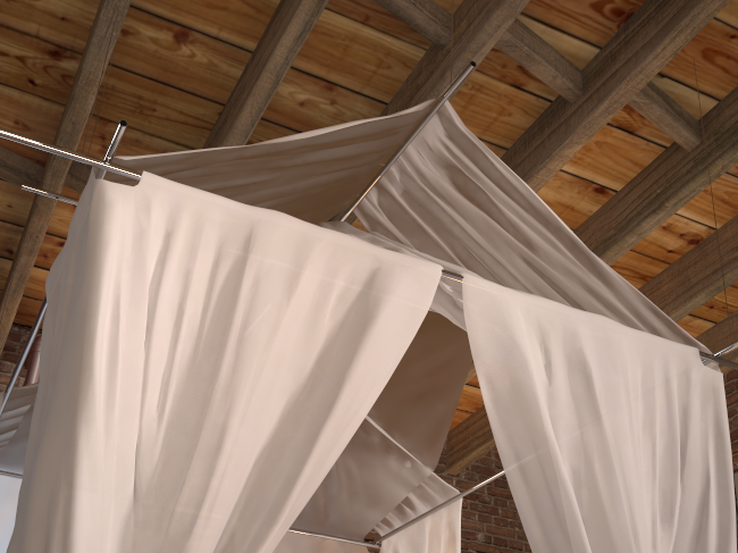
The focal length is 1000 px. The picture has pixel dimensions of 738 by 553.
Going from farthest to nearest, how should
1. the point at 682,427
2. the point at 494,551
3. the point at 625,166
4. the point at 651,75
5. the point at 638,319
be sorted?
1. the point at 494,551
2. the point at 625,166
3. the point at 651,75
4. the point at 638,319
5. the point at 682,427

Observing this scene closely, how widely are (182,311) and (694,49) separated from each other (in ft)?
8.24

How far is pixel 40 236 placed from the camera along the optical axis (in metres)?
4.51

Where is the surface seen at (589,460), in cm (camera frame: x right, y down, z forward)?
(56, 46, 250)

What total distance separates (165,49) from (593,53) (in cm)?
165

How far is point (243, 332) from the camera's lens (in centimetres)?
219

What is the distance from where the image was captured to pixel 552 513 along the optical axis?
237cm

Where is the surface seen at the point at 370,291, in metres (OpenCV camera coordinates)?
(0.00, 0.04, 2.41)

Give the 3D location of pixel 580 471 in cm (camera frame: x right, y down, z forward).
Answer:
(54, 49, 249)

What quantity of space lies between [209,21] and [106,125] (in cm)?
78

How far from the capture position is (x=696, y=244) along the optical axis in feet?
15.9

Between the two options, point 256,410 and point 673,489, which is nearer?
point 256,410

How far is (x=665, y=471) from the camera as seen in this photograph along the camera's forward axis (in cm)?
262

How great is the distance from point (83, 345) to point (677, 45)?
2395 millimetres

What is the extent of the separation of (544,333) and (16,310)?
10.8 feet

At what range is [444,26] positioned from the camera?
3.68 m

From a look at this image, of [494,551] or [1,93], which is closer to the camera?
[1,93]

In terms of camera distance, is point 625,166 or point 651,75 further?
point 625,166

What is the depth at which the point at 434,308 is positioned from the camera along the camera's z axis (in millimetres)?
3578

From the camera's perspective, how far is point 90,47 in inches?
141

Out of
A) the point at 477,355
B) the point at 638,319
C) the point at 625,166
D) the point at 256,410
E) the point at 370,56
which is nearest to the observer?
the point at 256,410

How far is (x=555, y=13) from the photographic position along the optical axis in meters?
3.72

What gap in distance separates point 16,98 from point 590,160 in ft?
8.00
